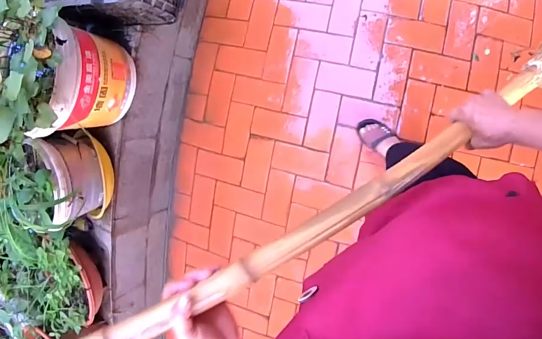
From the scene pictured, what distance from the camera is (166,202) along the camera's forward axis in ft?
4.718

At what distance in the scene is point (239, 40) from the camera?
1.274 m

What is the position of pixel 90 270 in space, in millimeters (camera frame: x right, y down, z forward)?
(-599, 340, 1084)

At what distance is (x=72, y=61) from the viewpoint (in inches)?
30.85

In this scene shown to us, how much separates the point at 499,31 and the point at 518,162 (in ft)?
1.442

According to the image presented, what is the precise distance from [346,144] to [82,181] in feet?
2.834

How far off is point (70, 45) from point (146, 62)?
36.4 centimetres

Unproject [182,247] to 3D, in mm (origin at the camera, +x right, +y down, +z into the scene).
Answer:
(-365, 320, 1472)

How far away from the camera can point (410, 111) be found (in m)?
1.107

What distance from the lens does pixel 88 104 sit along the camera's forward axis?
875mm

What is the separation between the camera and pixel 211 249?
4.655 feet

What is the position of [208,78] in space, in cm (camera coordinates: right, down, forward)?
(-23.7, -32.9, 133.7)

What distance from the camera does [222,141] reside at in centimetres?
135.0

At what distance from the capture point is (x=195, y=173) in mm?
1410

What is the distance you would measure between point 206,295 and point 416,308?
0.240 m

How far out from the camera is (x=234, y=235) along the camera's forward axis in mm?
1366
